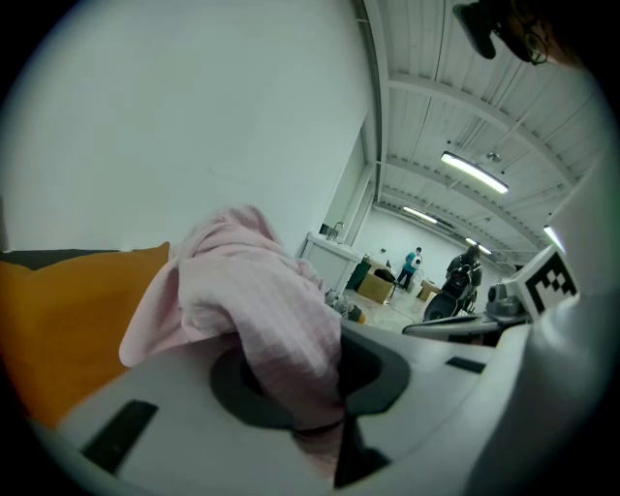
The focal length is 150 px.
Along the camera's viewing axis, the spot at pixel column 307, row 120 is 605 millimetres out.
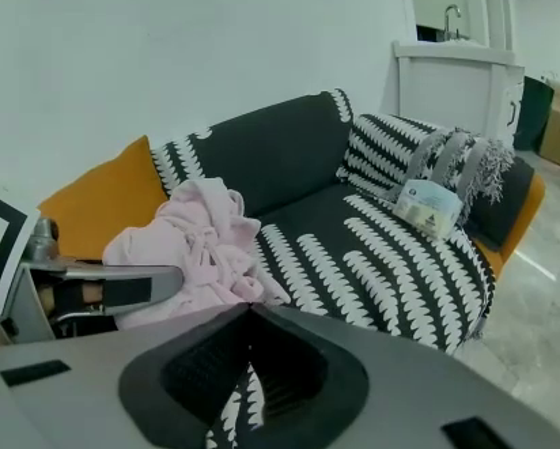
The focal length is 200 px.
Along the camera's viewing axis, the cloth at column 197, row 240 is 192 millimetres out.
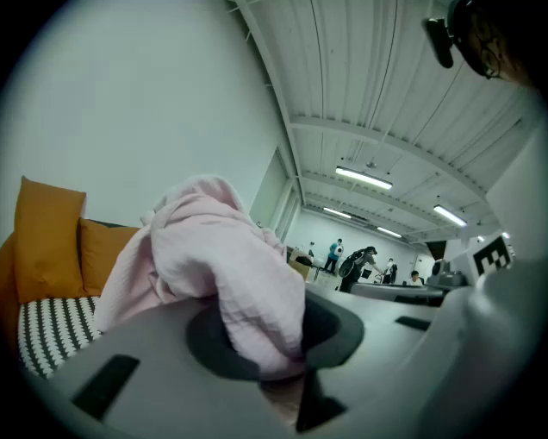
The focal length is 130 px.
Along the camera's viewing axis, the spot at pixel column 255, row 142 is 1449 millimetres out.
